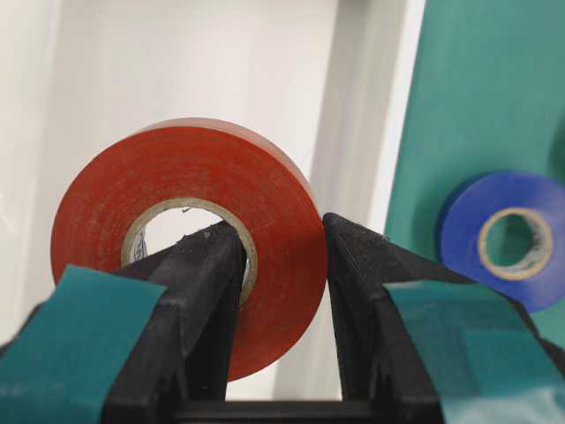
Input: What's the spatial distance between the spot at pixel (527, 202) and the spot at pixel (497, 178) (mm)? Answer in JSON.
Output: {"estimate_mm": 20}
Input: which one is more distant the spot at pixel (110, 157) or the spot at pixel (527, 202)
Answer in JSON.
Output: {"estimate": "spot at pixel (527, 202)"}
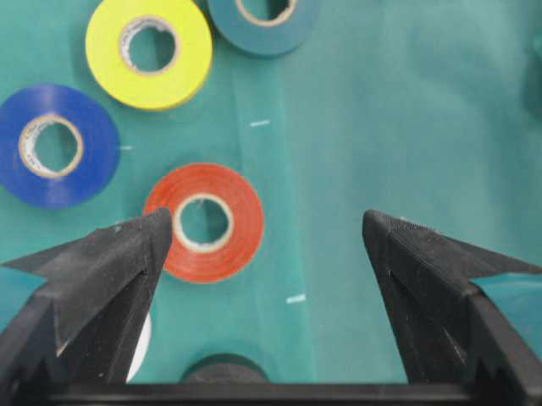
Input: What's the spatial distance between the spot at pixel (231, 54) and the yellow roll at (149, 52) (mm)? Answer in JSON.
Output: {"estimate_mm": 53}
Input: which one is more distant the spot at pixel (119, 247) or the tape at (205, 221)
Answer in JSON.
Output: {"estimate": "tape at (205, 221)"}
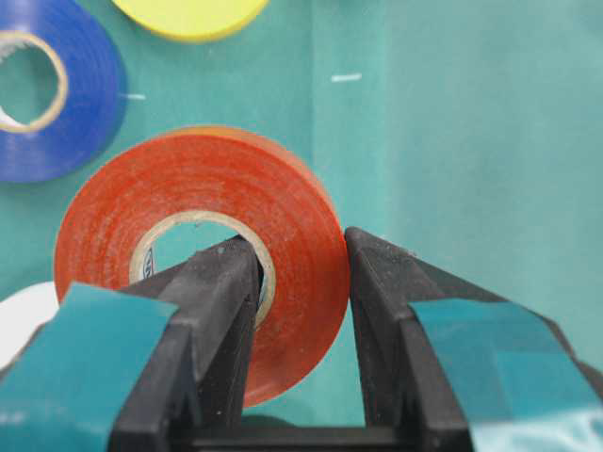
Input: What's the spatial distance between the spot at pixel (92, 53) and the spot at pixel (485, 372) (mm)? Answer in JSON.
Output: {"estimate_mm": 204}
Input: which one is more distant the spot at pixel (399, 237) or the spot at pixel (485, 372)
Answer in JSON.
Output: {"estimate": "spot at pixel (399, 237)"}
